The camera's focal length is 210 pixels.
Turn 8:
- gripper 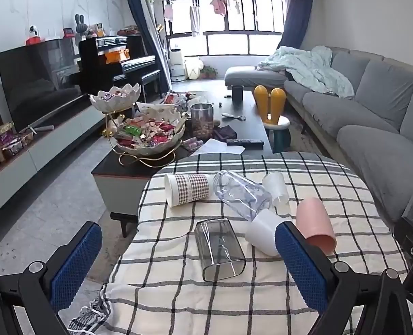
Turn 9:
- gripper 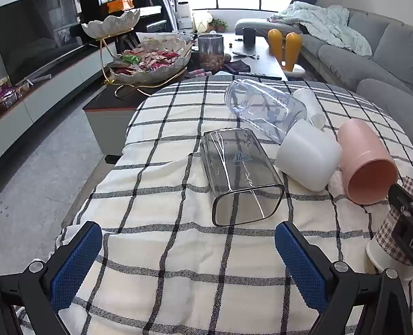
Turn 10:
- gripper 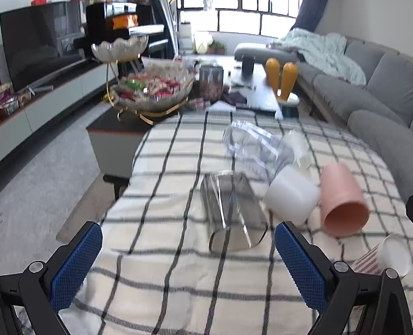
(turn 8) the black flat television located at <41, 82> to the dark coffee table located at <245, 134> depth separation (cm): 39.9
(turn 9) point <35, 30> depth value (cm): 102.4
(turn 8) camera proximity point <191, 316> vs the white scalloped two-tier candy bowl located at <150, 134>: point <191, 316>
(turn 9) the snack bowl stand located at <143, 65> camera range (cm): 58.2
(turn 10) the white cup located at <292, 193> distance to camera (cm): 25.1
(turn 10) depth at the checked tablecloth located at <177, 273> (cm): 21.7
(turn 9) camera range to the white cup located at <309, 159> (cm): 20.1
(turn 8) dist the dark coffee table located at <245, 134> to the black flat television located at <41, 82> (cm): 182.9
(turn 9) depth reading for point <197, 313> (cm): 14.3
